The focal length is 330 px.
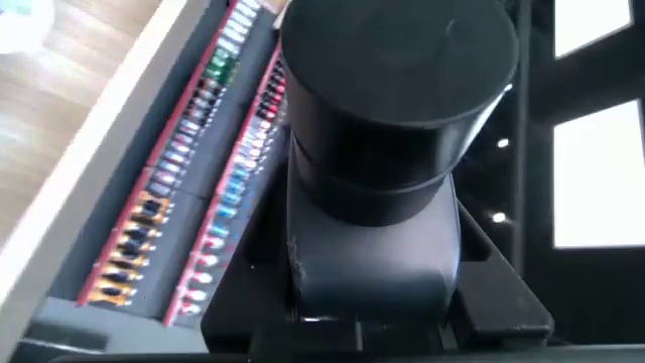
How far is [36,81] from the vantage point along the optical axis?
1.675ft

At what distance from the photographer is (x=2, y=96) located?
19.09 inches

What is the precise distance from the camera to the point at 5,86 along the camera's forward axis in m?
0.491

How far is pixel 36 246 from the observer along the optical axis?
347 millimetres

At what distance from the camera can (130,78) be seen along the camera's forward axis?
44.0 centimetres

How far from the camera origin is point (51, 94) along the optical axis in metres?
0.516

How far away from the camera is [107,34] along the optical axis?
1.921 ft

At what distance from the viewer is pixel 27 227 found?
347mm

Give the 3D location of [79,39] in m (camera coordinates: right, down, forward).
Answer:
(-0.417, -0.241, 0.557)

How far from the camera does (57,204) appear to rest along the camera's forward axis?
364 millimetres
